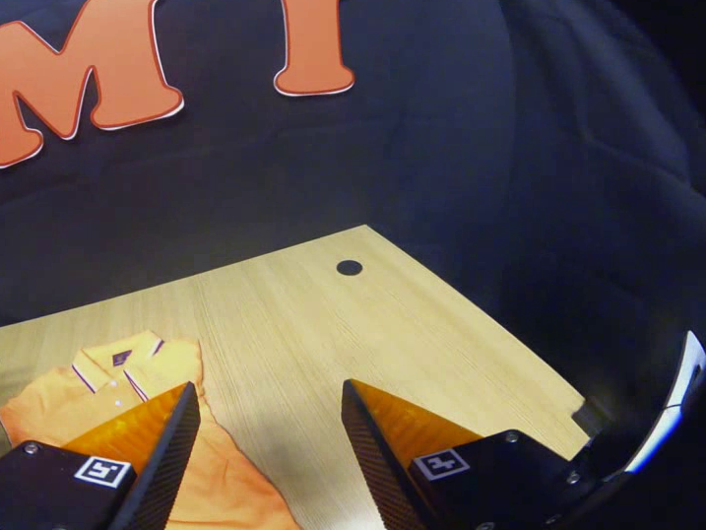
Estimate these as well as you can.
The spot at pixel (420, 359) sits 43.8 cm from the camera.
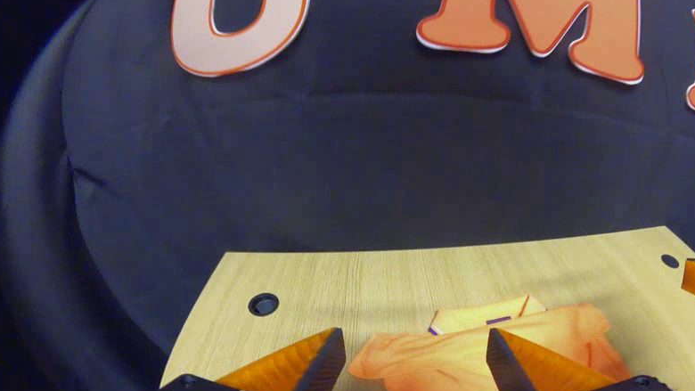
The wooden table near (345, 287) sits 47.6 cm from the camera.
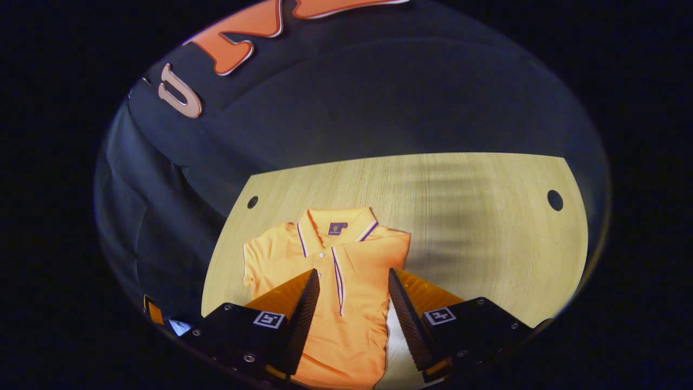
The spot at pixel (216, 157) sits 51.5 cm from the camera.
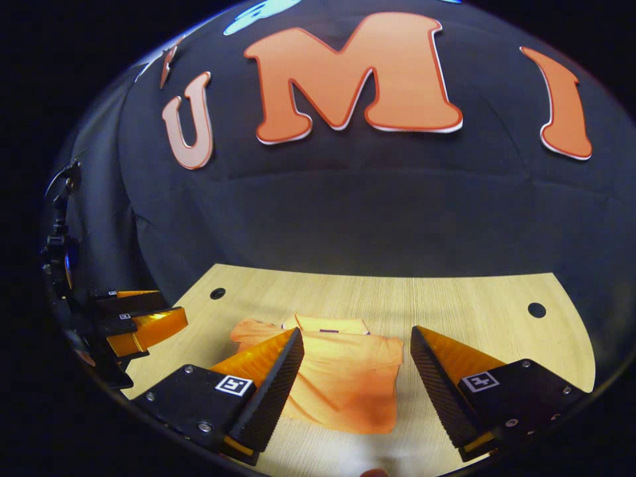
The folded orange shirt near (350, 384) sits 25.4 cm from the camera.
